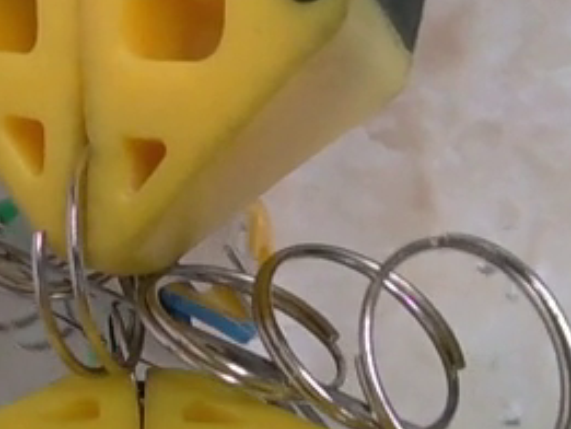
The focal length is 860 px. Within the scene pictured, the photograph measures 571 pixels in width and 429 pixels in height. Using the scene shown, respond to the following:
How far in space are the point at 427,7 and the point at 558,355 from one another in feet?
0.44

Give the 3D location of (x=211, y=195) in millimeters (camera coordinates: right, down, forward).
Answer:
(-7, -2, 84)

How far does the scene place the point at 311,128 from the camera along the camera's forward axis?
0.09m

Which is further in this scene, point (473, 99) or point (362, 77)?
point (473, 99)

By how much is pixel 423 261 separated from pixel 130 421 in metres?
0.23

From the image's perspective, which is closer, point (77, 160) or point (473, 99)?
point (77, 160)

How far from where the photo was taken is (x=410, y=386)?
0.966 feet

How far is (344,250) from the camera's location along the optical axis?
29.2 cm

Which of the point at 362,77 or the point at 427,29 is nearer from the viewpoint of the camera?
the point at 362,77

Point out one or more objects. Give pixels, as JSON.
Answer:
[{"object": "keyring", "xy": [73, 281]}]

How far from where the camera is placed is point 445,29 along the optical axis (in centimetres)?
32.9

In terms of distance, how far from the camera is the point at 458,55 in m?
0.33

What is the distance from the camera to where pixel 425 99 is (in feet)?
1.06

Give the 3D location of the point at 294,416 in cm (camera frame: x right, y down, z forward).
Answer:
(0.0, 1.8, 8.4)

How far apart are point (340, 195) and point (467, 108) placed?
5.4 centimetres

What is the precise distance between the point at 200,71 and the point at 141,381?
3.3 centimetres

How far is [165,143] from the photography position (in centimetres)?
7.7

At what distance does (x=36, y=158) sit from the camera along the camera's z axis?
8.4cm
